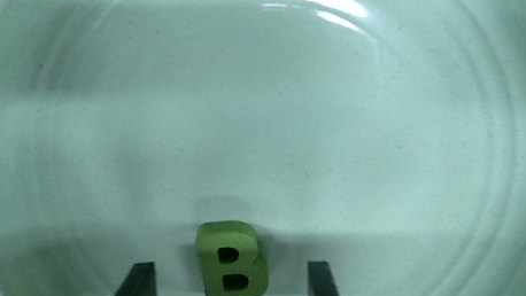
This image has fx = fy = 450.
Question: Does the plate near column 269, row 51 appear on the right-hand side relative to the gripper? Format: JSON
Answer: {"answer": true}

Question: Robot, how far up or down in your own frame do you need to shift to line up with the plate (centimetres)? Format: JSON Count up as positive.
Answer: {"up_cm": 8.4}

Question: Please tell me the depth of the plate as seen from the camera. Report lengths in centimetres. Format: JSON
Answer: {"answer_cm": 14.8}

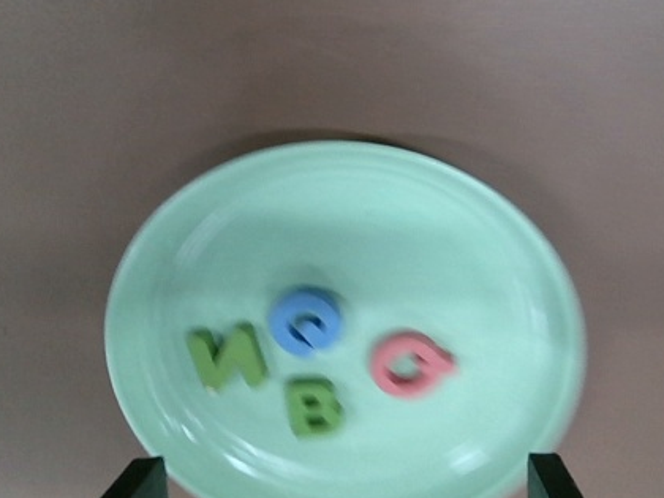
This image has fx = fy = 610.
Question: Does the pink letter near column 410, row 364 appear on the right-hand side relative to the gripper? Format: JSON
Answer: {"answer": true}

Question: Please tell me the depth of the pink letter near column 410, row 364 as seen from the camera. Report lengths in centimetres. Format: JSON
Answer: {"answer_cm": 28.1}

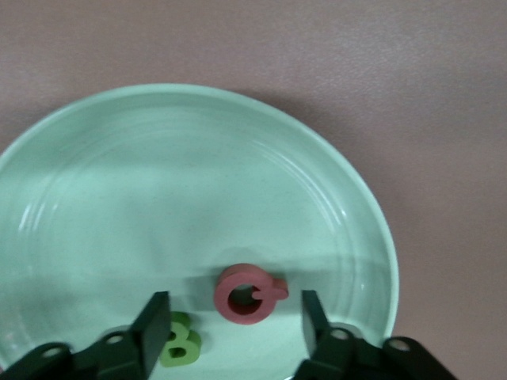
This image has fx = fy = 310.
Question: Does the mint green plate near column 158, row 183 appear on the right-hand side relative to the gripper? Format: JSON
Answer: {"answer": false}

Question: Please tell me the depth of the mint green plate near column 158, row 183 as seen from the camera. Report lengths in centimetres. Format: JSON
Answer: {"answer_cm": 14.8}

